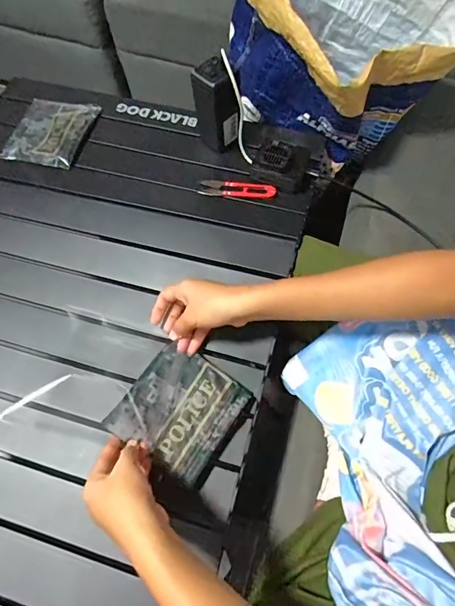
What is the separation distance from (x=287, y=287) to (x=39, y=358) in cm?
33.4

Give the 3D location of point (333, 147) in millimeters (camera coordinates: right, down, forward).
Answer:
(184, -269, 662)

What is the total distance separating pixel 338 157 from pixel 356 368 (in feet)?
1.288

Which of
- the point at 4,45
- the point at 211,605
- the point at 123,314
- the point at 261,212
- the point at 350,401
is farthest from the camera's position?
the point at 4,45

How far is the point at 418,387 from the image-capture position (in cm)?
44.6

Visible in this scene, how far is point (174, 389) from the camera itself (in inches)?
19.29

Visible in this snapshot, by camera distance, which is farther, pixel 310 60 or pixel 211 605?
pixel 310 60

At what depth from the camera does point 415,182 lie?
64.6 cm

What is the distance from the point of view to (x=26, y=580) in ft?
1.433

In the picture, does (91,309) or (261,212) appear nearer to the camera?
(91,309)

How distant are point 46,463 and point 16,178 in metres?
0.428

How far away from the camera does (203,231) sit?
558 millimetres

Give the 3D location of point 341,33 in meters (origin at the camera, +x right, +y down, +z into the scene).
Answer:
(0.204, -0.480, 0.666)

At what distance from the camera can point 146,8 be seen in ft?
2.993

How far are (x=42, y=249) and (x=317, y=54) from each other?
45.7cm

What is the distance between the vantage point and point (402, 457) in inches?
17.97

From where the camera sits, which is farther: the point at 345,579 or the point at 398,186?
the point at 398,186

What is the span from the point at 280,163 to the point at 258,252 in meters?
0.144

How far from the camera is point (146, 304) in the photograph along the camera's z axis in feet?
1.774

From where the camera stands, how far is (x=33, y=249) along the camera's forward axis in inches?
22.78

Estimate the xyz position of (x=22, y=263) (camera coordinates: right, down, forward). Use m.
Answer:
(-0.291, -0.058, 0.573)

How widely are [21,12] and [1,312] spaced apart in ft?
3.257

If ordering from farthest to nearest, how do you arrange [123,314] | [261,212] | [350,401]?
[261,212], [123,314], [350,401]
